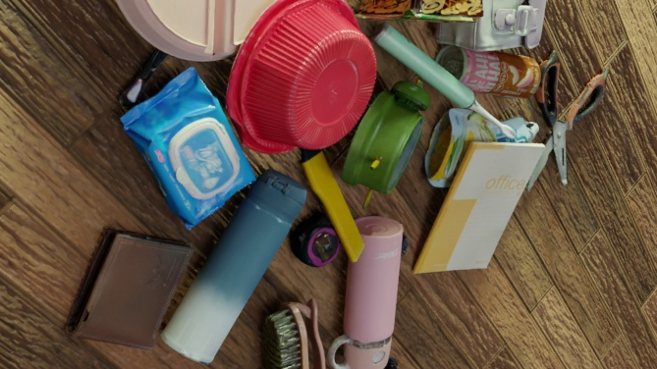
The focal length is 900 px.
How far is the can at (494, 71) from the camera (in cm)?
115.0
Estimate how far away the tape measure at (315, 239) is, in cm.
106.6
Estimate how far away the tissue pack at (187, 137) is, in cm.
91.6
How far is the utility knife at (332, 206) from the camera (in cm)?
105.2
